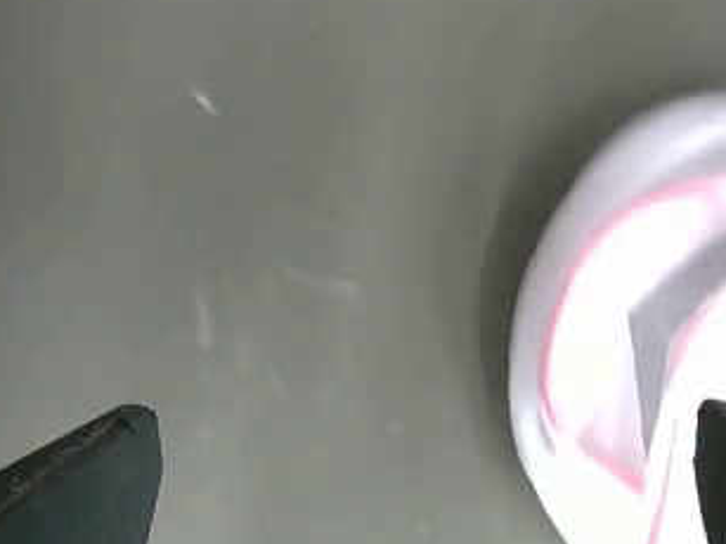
Distance of pixel 419,183 from the lens? Give it in meters. Leave out the unit.

0.289

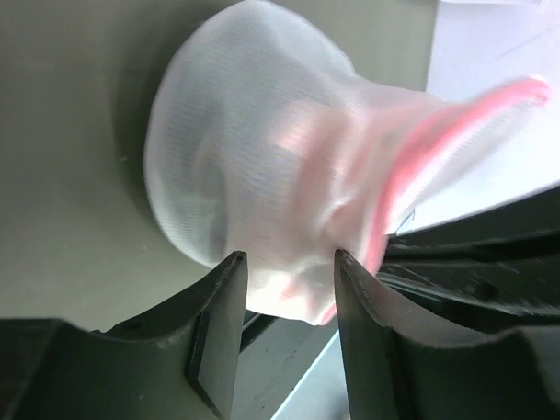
Distance of pixel 200,21 from the lens? Give it in meters. Leave out the unit.

0.201

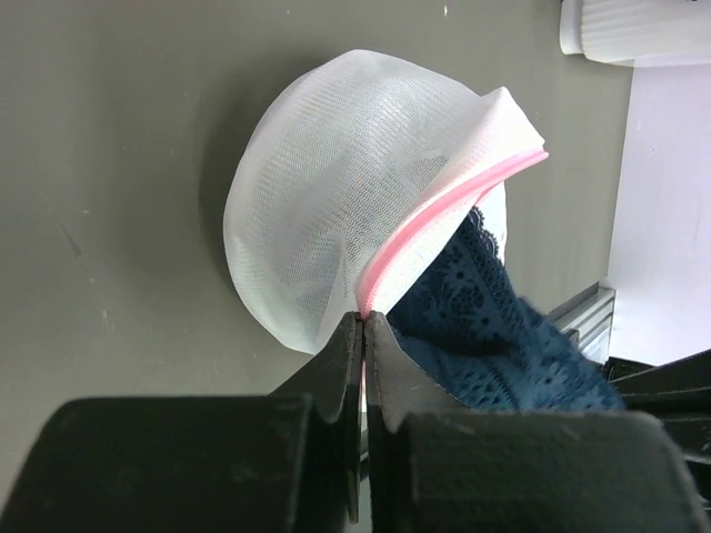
Distance of pixel 602,337 from the lens? Give it in meters. Leave out the unit.

0.770

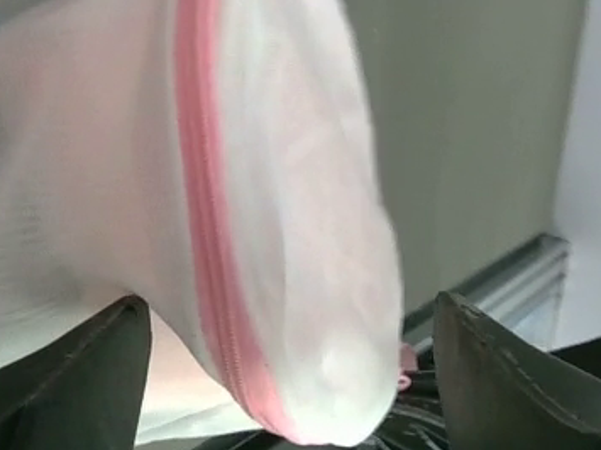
Distance of pixel 82,22 from the lens? Give it in meters. Leave out the unit.

0.144

